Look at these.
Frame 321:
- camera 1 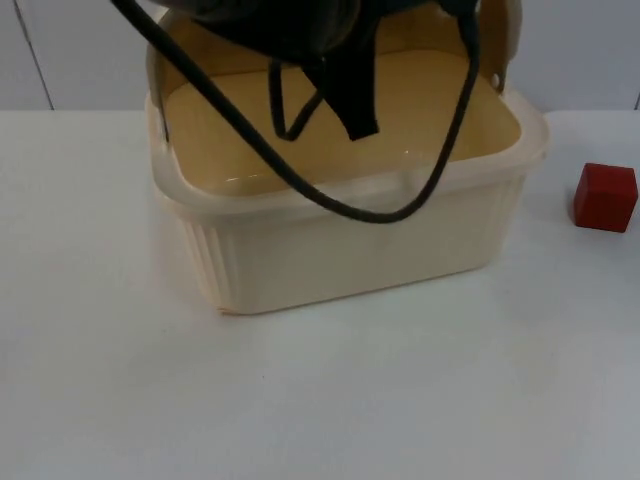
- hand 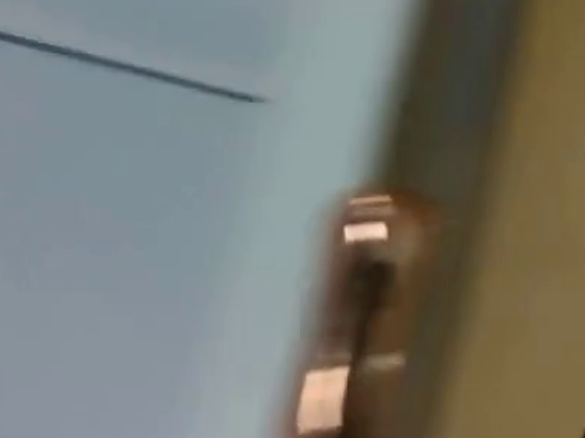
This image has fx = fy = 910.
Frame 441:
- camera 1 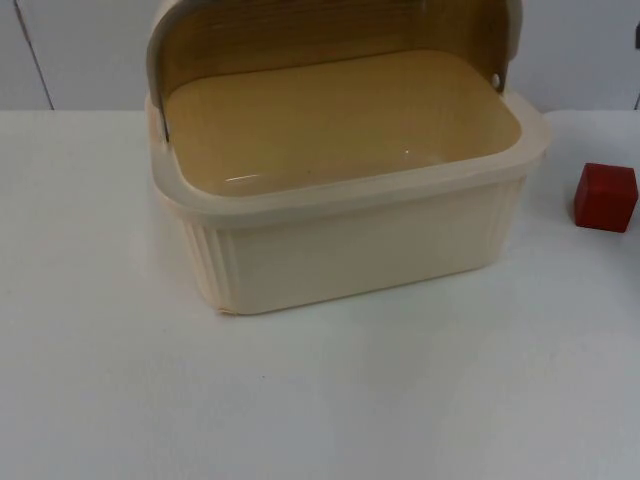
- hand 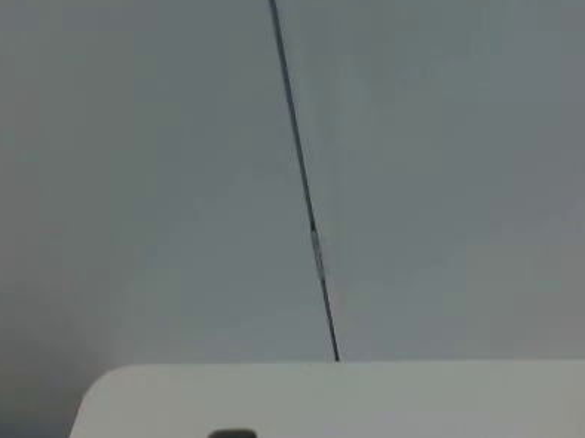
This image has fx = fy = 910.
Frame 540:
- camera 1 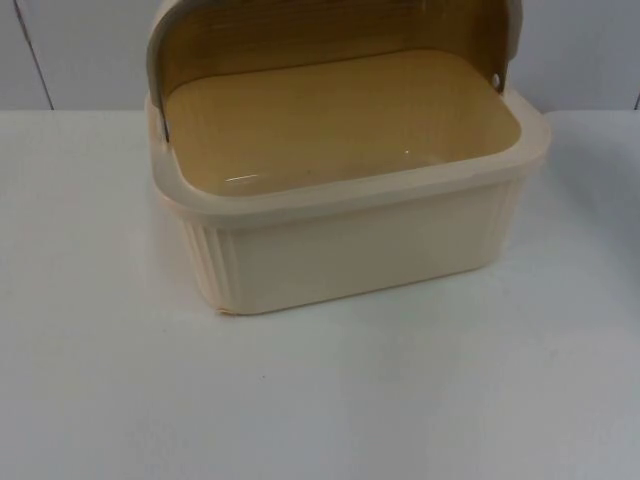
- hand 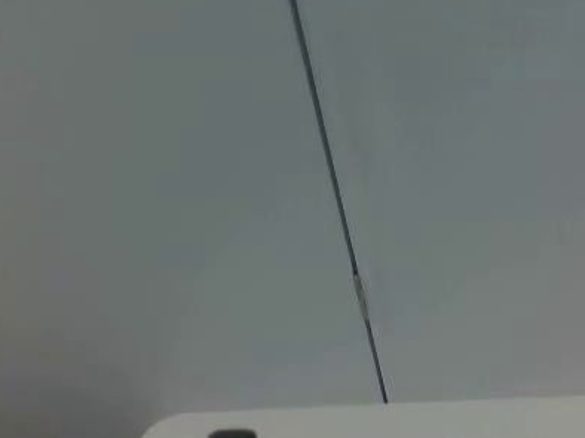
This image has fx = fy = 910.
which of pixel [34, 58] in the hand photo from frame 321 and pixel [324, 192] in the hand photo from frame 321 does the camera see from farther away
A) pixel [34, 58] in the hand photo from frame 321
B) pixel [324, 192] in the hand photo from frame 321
B
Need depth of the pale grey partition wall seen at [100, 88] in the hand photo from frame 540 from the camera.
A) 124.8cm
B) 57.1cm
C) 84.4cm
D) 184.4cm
B
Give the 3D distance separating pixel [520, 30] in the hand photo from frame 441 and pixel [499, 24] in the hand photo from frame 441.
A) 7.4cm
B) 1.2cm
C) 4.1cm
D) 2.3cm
B
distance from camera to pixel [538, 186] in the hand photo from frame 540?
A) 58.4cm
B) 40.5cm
A
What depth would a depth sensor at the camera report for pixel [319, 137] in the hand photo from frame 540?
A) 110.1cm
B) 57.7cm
B
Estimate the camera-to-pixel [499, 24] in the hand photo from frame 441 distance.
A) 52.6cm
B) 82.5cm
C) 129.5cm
A
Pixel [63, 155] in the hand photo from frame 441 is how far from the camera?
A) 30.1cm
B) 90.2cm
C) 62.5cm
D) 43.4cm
C
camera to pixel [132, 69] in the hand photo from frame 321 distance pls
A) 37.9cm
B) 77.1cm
A
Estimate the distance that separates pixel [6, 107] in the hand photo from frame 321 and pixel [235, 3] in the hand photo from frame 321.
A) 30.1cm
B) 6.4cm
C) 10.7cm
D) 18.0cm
C
